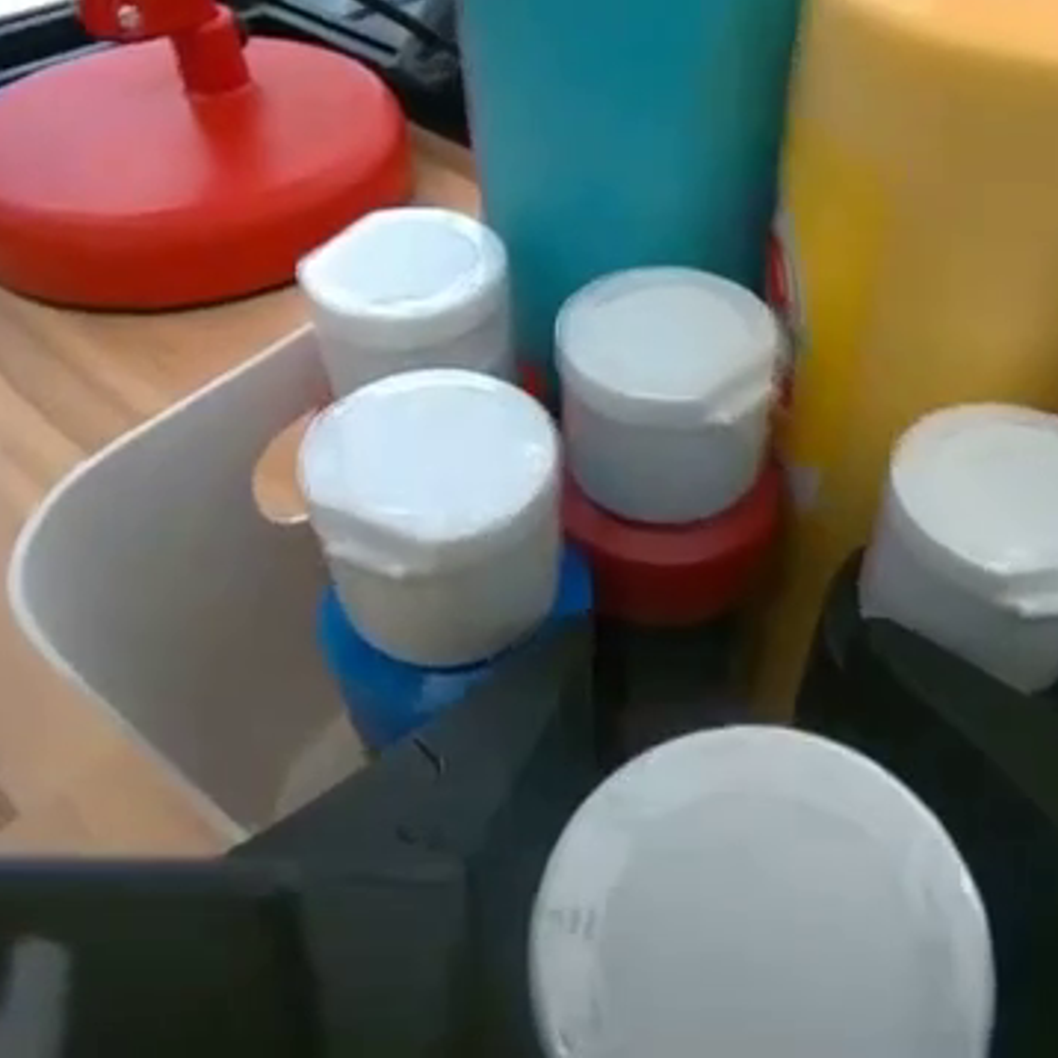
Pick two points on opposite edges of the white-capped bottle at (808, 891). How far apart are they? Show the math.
Real size ≈ 3.0 cm
Edges: (539, 891), (979, 891)
Apparent size = 979 - 539 = 440 px
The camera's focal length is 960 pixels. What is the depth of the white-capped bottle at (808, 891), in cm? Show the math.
Depth = focal length * real size / apparent size = 960 * 3.0 / 440 = 6.5 cm
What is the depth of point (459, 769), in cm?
7.0
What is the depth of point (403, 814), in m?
0.063
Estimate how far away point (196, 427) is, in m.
0.138
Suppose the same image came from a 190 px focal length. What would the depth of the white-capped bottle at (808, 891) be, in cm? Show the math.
Depth = focal length * real size / apparent size = 190 * 3.0 / 440 = 1.3 cm
